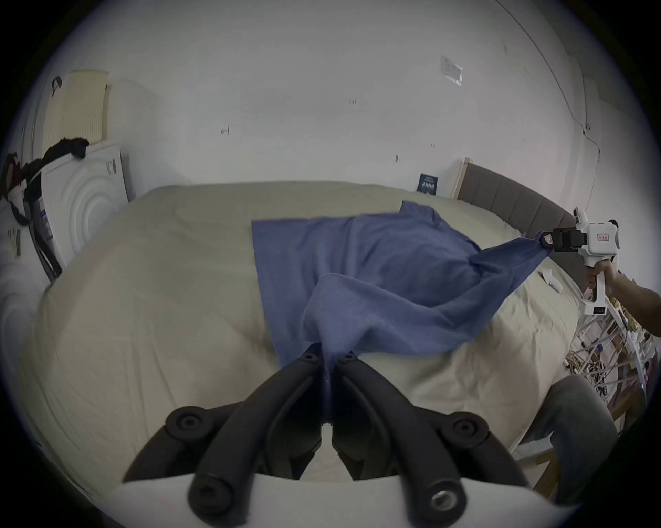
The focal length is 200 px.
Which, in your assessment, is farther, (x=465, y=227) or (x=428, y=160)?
(x=428, y=160)

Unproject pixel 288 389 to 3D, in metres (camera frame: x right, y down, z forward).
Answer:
(-0.017, 0.050, 0.066)

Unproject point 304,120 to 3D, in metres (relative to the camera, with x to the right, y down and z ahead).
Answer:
(-0.134, -0.730, 0.806)

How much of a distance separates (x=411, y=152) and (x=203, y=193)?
46.35 inches

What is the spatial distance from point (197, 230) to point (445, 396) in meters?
0.565

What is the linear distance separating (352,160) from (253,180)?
1.802ft

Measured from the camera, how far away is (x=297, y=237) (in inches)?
15.76

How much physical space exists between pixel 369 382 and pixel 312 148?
1070 millimetres

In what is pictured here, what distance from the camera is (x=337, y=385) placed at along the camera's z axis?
0.081 m

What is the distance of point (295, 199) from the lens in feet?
2.068

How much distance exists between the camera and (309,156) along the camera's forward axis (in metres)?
0.925

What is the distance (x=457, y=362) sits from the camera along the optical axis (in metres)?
0.213

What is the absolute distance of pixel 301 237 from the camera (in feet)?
1.327

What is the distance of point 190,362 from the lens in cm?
16.9

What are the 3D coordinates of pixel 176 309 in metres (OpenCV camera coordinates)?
(-0.223, 0.065, 0.220)

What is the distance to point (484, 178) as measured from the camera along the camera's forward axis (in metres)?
0.961

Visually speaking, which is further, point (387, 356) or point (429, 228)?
point (429, 228)

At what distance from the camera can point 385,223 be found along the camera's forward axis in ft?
1.632

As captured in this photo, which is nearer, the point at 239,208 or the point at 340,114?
the point at 239,208

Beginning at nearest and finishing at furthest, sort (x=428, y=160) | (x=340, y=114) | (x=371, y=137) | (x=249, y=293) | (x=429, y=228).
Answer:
(x=249, y=293), (x=429, y=228), (x=340, y=114), (x=371, y=137), (x=428, y=160)

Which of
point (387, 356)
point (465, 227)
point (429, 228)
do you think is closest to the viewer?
point (387, 356)

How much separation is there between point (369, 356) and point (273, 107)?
1072 mm

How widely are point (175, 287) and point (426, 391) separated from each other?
0.388 meters
